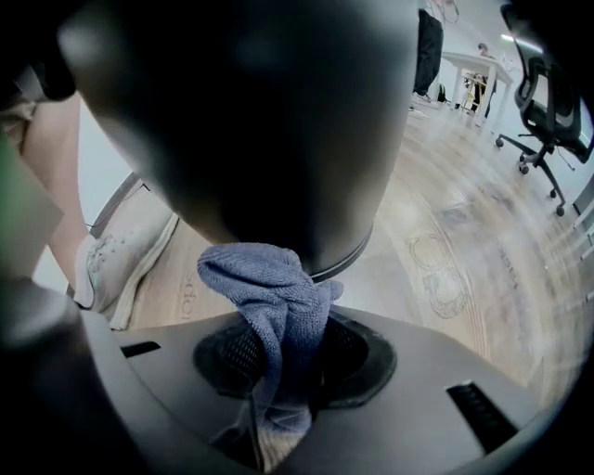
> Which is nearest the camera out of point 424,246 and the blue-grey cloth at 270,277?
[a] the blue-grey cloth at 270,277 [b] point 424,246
[a] the blue-grey cloth at 270,277
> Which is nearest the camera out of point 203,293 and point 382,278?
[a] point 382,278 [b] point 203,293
[a] point 382,278
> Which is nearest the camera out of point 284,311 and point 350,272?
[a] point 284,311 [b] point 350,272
[a] point 284,311
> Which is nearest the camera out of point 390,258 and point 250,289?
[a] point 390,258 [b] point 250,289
[b] point 250,289
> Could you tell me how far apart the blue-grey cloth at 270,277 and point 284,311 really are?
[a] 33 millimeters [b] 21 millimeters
[b] 21 millimeters
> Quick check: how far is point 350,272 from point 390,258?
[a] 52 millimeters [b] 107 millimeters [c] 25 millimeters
[a] 52 millimeters
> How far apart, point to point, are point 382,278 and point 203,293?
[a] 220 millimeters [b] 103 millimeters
[a] 220 millimeters
